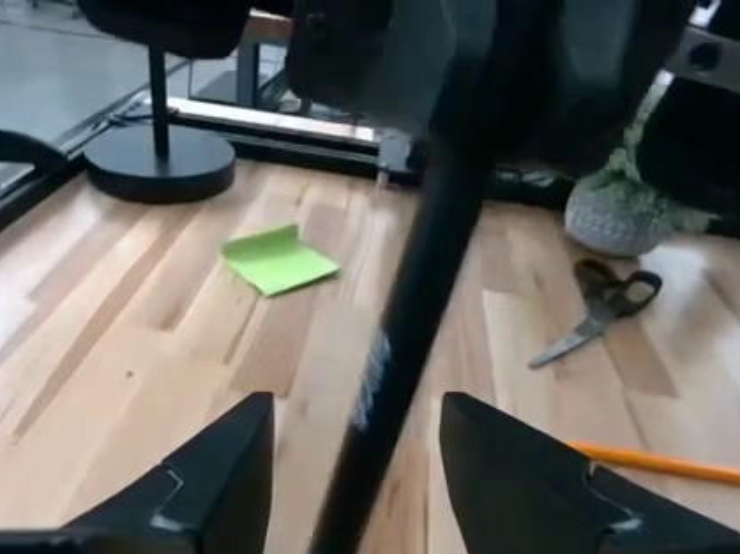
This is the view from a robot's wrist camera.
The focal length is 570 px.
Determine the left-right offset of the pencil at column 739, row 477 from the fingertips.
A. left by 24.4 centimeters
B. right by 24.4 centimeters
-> B
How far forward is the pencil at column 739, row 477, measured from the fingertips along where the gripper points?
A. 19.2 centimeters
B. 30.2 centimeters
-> A
